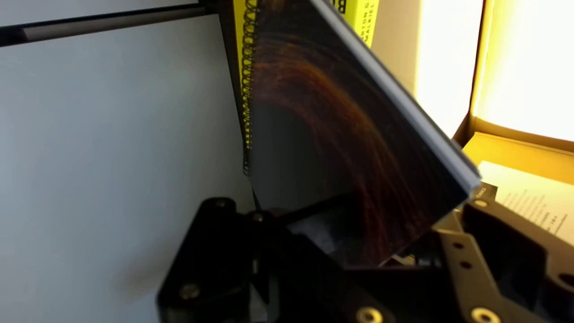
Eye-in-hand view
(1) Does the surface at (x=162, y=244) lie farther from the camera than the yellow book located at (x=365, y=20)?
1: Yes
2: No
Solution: 1: Yes
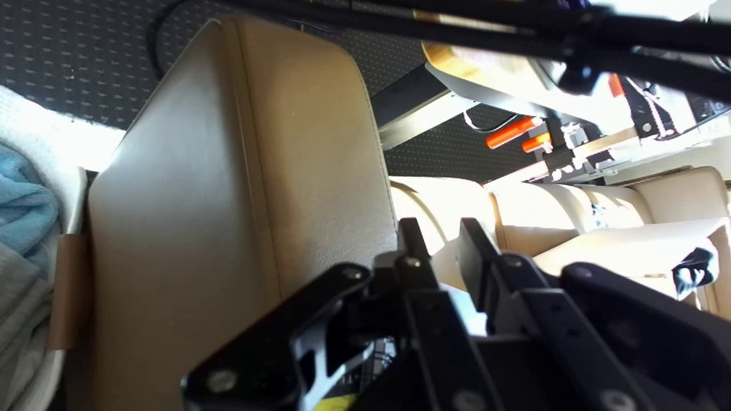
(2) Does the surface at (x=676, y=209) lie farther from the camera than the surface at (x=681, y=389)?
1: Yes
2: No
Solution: 1: Yes
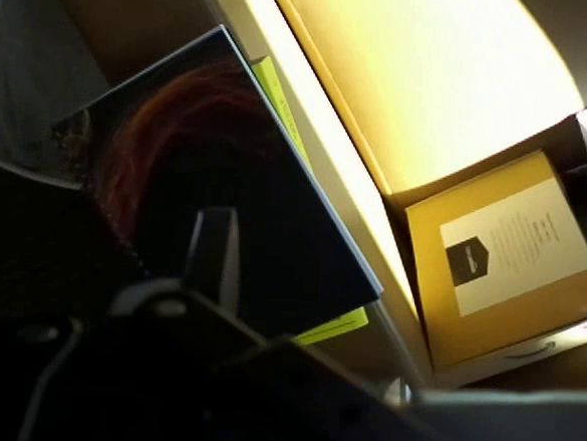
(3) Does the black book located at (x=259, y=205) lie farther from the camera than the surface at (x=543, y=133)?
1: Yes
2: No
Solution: 2: No
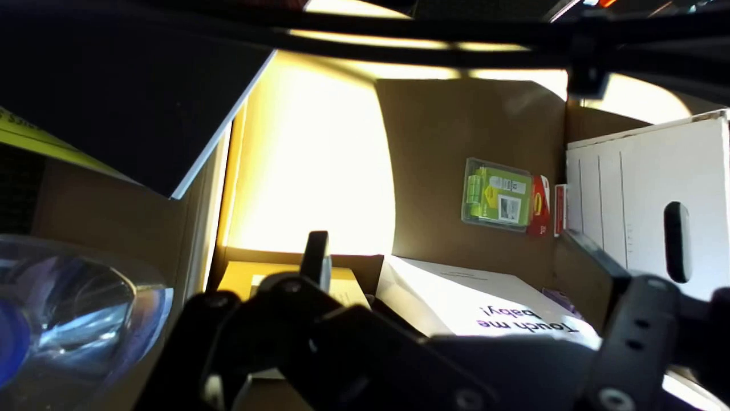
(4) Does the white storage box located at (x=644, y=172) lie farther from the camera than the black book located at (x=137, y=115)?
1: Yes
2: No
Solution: 1: Yes
